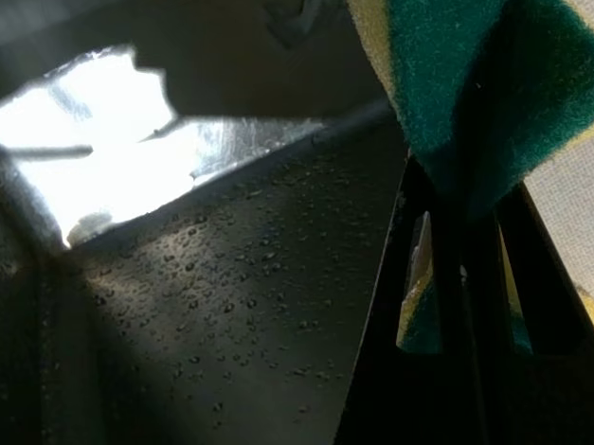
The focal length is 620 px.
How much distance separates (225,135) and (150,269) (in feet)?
0.27

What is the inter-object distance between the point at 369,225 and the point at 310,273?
3.7 centimetres

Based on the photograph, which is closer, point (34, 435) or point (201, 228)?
point (34, 435)

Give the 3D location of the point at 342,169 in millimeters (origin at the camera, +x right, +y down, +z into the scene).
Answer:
(25, -29, 337)

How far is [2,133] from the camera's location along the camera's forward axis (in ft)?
1.02

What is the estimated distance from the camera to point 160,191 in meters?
0.34

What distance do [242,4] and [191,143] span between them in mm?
78

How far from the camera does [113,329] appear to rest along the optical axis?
29.0 centimetres

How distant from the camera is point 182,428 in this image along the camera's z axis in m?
0.23

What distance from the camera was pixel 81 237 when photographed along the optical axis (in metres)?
0.34

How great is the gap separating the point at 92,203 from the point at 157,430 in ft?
0.46

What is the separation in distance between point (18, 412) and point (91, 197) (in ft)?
0.41

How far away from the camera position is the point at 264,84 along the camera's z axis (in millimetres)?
344

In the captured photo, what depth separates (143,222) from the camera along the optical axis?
343 mm

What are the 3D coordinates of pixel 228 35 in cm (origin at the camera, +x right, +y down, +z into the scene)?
(-3.5, -9.8, 33.0)

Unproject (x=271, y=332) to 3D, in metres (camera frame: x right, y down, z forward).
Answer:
(-0.009, 0.043, 0.251)

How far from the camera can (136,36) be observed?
31.7cm

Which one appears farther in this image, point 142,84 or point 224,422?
point 142,84

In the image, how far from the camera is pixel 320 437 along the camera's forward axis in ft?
0.66

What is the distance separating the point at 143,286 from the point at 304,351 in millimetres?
105
